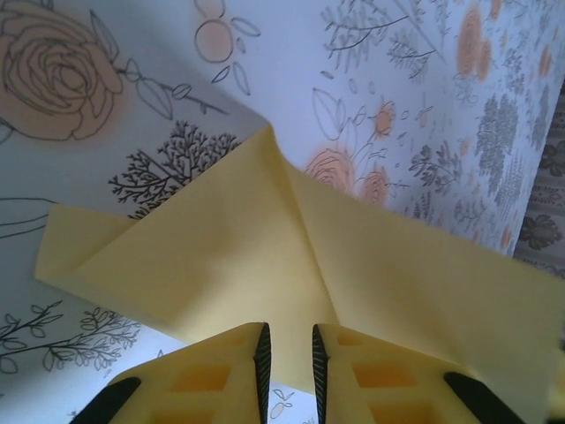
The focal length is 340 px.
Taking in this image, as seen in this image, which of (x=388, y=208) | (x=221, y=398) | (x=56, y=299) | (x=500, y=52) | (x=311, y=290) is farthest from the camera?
(x=500, y=52)

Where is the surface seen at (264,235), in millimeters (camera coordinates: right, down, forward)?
(-7, 8, 119)

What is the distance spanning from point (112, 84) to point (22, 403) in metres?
0.078

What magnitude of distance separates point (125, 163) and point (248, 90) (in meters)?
0.044

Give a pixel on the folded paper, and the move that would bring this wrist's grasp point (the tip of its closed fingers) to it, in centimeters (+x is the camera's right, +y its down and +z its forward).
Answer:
[265,256], offset (-0.9, -1.9, 2.7)

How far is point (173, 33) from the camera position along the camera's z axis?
8.7cm

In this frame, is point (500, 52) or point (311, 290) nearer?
point (311, 290)

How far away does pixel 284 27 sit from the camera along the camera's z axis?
113 millimetres

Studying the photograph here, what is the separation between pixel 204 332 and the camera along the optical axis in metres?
0.112

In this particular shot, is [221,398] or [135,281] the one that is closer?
[221,398]

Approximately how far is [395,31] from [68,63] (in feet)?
0.475

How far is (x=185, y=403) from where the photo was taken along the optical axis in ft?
0.188

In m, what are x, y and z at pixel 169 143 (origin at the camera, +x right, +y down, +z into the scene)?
(-0.031, -0.019, 0.093)

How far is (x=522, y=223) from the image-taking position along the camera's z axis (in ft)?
2.156

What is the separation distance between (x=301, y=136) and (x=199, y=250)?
58mm

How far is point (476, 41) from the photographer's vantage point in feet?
0.797

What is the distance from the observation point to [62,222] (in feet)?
0.256

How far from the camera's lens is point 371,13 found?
0.476 feet
